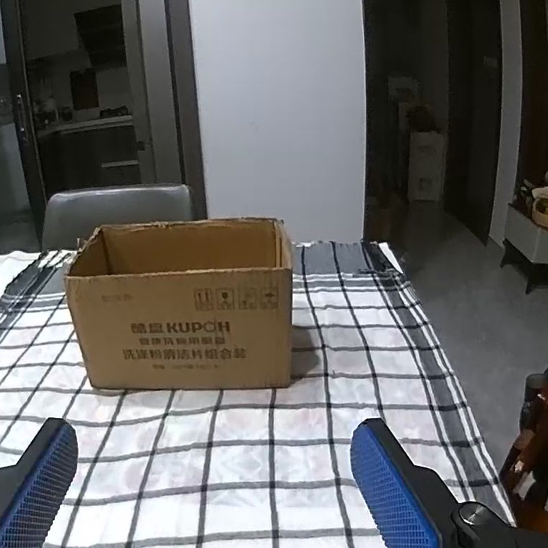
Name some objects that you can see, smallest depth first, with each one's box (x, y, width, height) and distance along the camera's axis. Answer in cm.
1. cardboard box: [65, 218, 227, 171]; 43.2 cm
2. gray chair: [42, 184, 151, 66]; 95.5 cm

